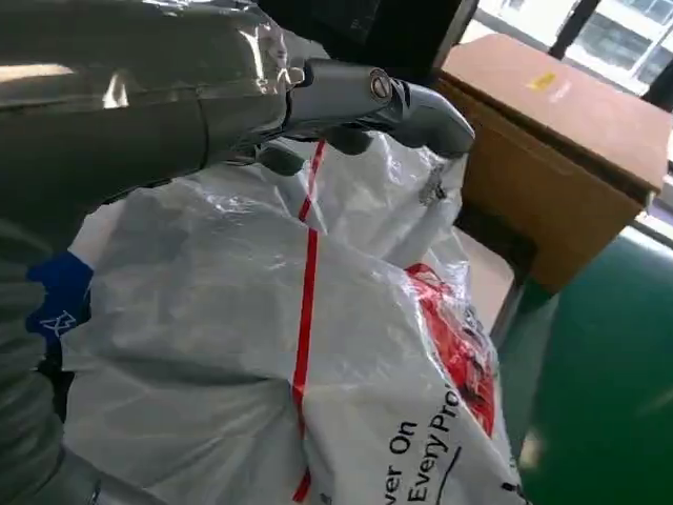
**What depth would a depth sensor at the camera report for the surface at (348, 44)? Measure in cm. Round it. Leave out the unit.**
32

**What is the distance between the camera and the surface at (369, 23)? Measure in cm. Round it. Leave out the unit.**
31

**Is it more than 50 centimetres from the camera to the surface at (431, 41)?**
no

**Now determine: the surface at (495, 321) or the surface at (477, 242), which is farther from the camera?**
surface at (477, 242)

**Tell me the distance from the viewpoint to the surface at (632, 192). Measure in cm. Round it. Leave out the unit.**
32

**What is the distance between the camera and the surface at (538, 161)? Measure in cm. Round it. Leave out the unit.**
34

